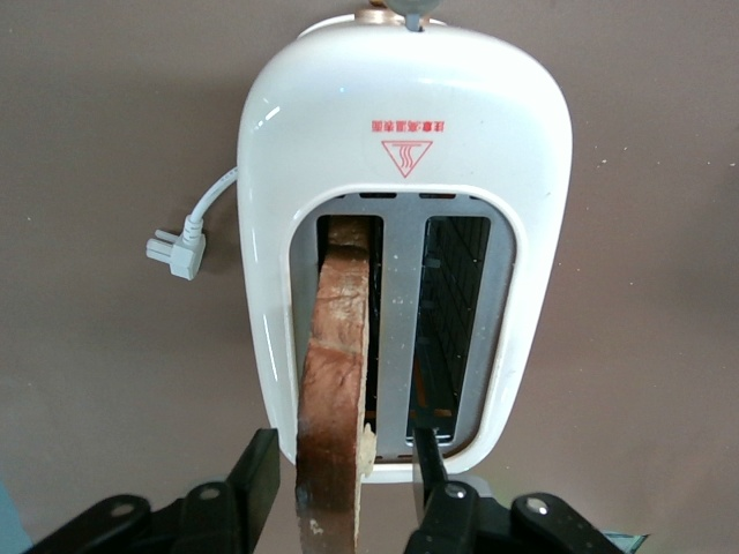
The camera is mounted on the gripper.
Operator: How far away from the viewer does the spot at pixel 487,122 sit, in cm? Just the number.
Robot: 14.8
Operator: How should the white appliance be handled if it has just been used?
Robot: Avoid touching its hot top.
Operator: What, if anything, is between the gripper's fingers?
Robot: A slice of bread is between the gripper's fingers.
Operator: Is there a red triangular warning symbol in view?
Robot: Yes, there is a red triangular warning symbol.
Operator: Need to know the nearer one: the toaster at pixel 403,127 or the spot at pixel 92,383.
Robot: toaster at pixel 403,127
